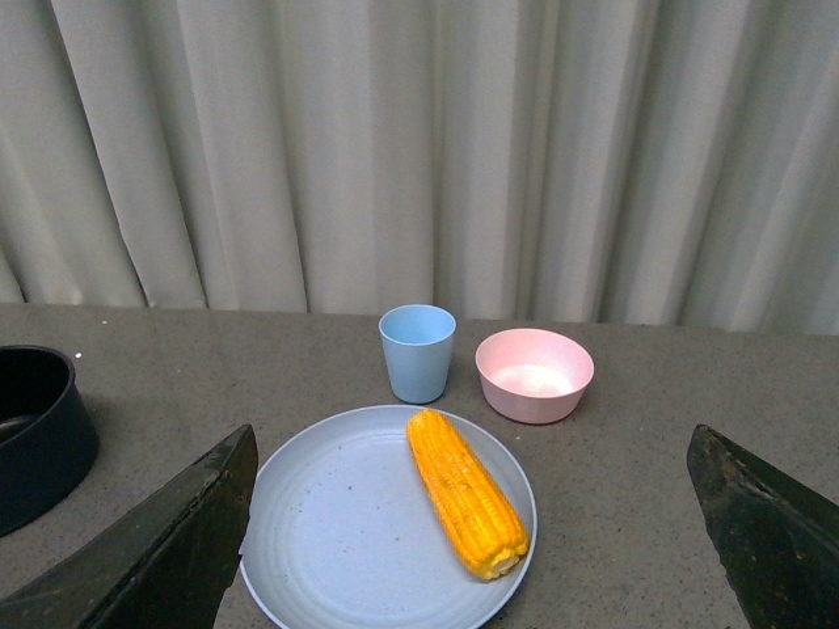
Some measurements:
In reality, the corn is 0.049 m wide.
